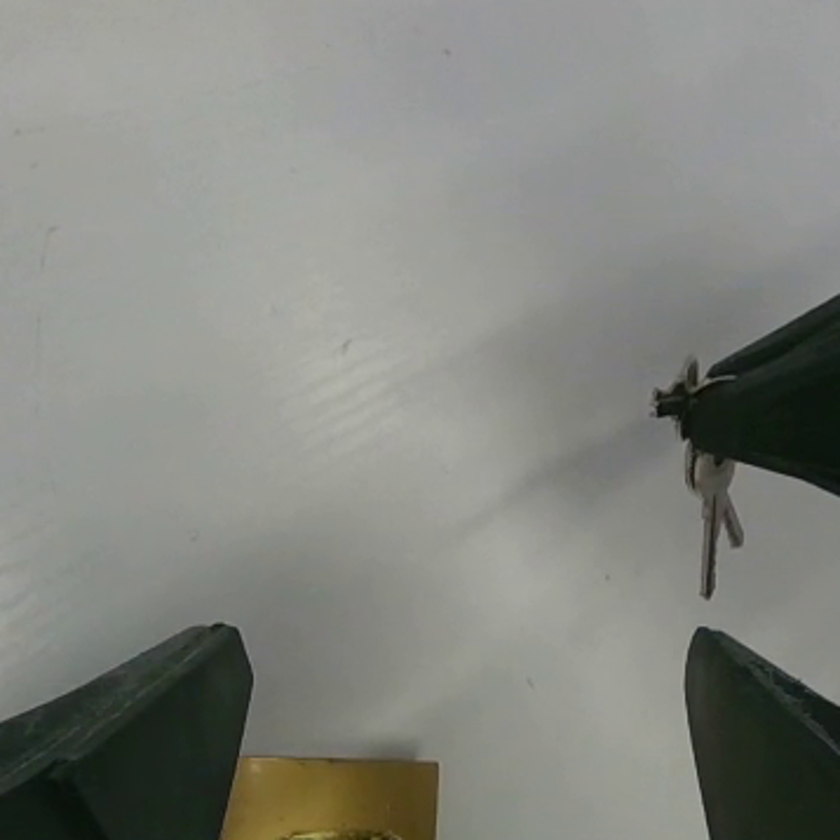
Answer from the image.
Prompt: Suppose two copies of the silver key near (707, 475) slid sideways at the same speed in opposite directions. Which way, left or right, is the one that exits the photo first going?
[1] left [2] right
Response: [2]

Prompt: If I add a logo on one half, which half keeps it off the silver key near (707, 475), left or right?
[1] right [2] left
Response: [2]

